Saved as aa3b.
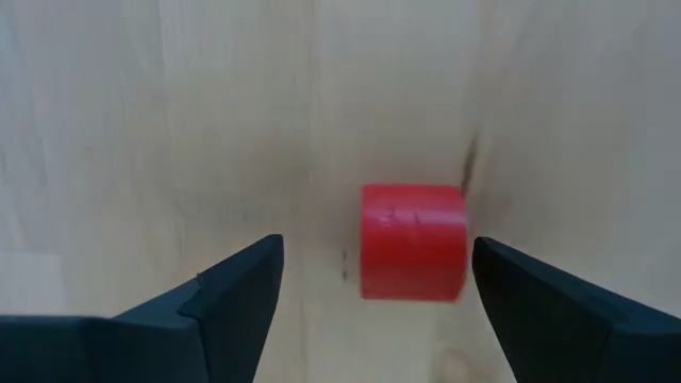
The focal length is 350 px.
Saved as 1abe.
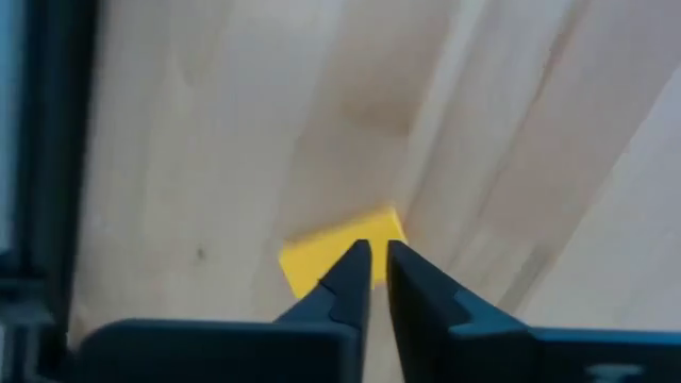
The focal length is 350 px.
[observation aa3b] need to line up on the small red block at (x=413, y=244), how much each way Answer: Right by 1.0 centimetres / up by 0.7 centimetres.
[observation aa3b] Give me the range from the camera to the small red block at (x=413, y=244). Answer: About 10.1 centimetres.
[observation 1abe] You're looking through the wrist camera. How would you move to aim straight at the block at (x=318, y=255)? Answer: Left by 2.3 centimetres / down by 3.4 centimetres.
